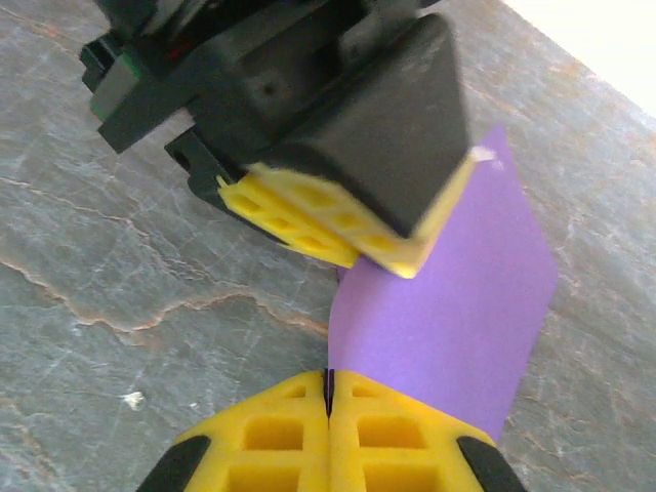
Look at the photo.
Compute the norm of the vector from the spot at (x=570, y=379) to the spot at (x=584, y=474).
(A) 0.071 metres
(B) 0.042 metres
B
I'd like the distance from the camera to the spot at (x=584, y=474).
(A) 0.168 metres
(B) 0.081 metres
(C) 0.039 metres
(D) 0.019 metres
A
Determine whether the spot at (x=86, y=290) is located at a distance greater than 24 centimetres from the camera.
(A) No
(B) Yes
A
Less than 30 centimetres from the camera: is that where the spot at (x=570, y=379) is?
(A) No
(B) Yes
B
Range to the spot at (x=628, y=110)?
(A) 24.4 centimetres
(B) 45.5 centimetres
B
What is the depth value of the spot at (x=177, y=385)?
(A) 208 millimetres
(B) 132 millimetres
B
